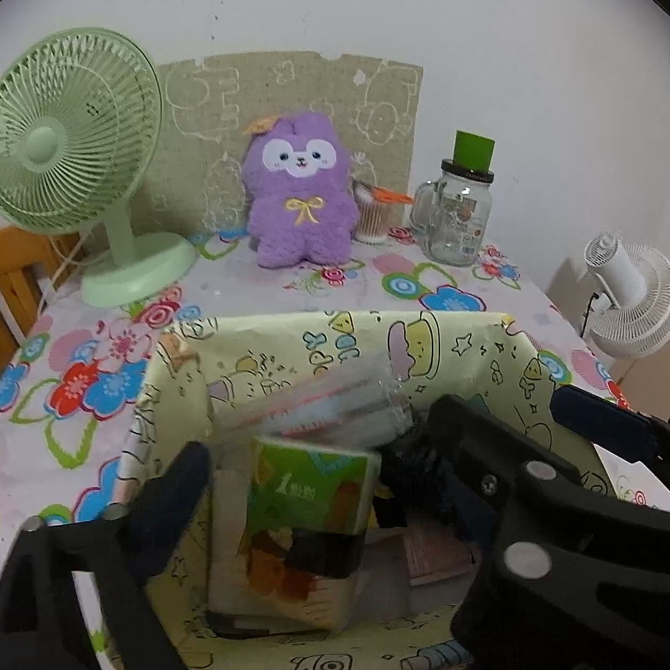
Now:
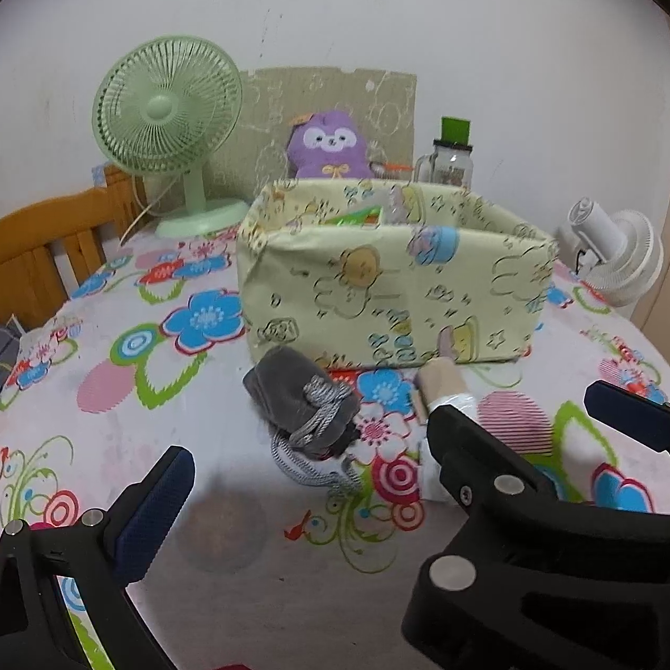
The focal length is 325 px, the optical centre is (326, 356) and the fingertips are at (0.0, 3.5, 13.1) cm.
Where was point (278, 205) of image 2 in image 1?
[188, 369]
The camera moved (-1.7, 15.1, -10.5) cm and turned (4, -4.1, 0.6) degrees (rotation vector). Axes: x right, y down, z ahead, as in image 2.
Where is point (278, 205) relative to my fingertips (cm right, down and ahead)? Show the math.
Same point in image 1: (188, 369)
Lens distortion: too large to triangulate
Depth: about 25.8 cm
Right of the camera: about -4.2 cm
Down from the camera: about -13.1 cm
From the fingertips = (right, down, depth) - fingertips = (-4.2, -13.1, 25.8) - (0.0, 3.5, 13.1) = (-4.2, -16.6, 12.7) cm
Would closing now pinch that exact spot? no
